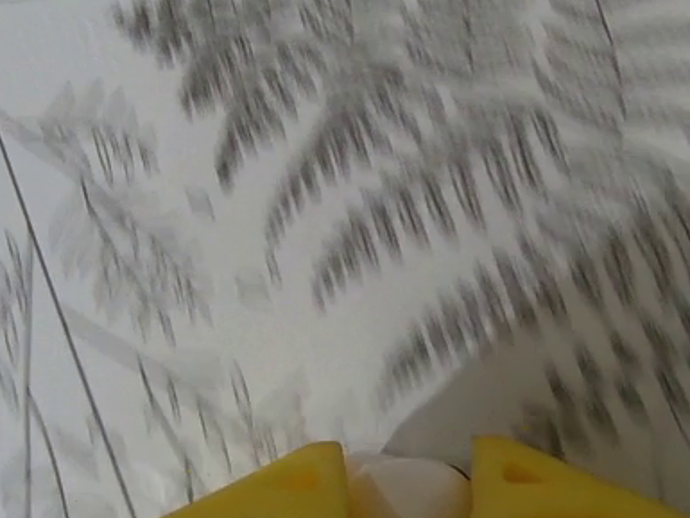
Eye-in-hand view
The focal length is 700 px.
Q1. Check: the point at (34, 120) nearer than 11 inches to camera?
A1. yes

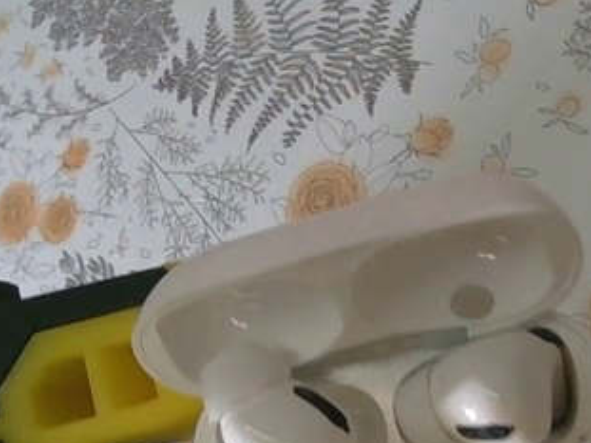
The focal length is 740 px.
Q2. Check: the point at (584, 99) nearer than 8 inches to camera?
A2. no

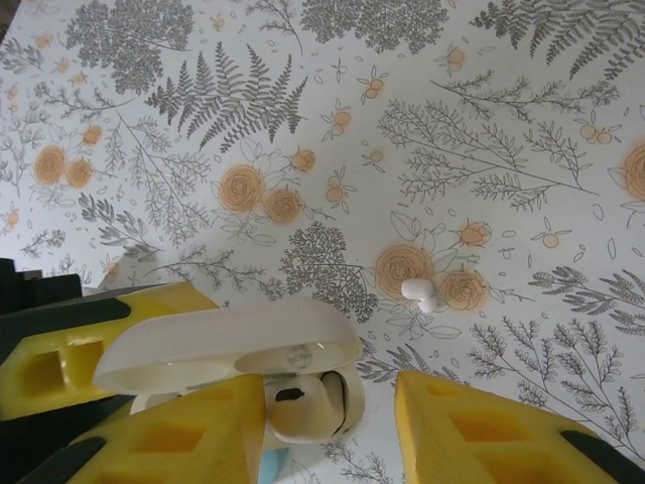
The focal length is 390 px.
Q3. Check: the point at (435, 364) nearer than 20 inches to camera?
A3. yes

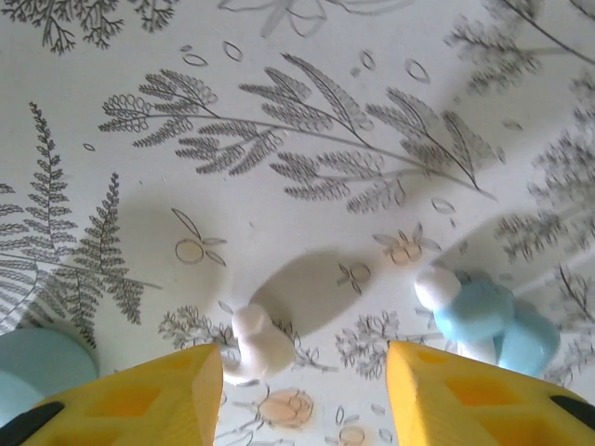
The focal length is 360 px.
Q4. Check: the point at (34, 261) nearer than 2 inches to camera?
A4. no

